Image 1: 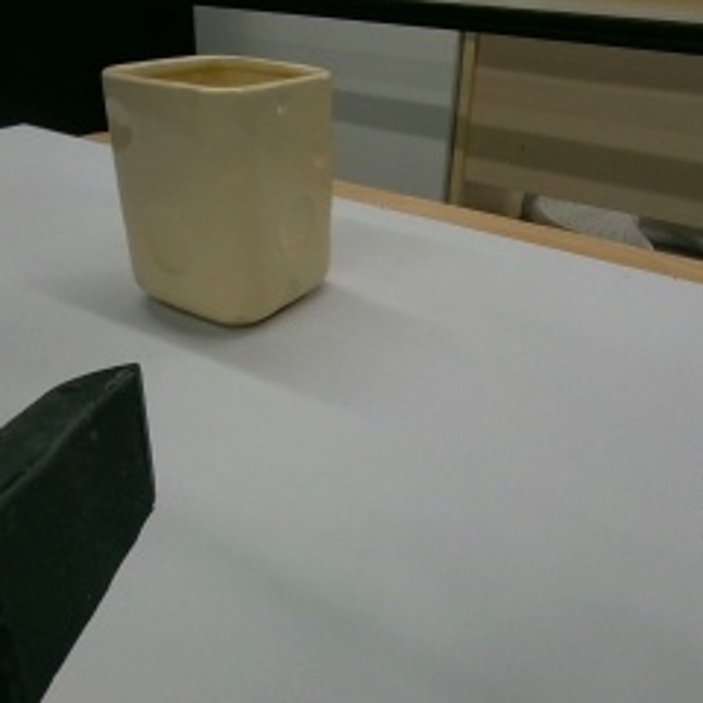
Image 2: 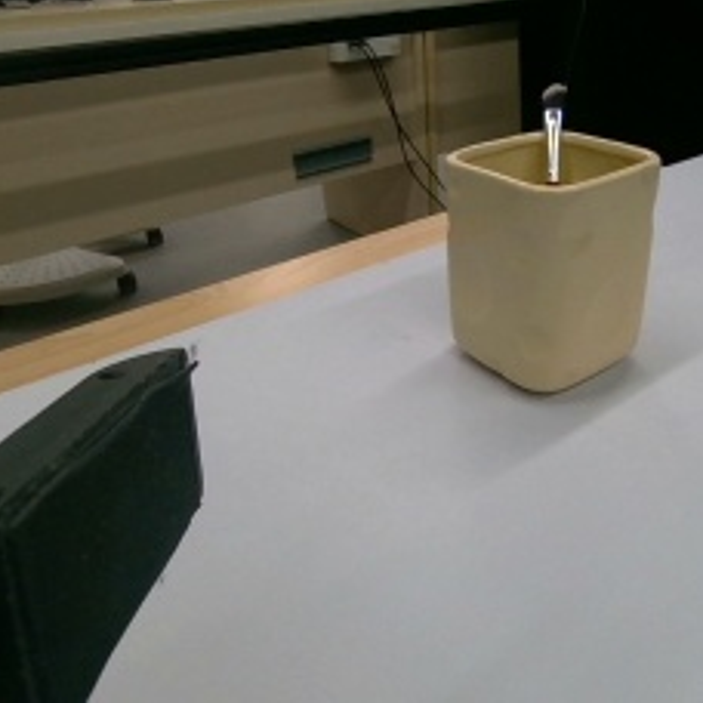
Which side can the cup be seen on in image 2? right
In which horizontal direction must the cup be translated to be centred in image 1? right
